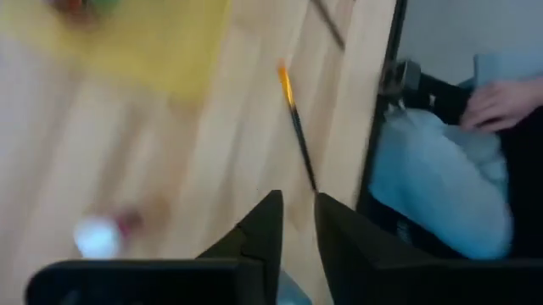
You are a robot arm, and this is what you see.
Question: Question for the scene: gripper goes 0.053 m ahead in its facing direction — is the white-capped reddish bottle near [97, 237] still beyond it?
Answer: Yes.

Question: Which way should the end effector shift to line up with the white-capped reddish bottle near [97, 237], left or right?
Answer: Left.

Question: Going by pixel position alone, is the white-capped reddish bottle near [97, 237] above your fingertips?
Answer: No.

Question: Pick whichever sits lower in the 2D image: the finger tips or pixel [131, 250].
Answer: Pixel [131, 250].

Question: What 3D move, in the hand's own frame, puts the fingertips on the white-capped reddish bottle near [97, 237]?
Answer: Left by 0.149 m; down by 0.078 m; forward by 0.081 m.

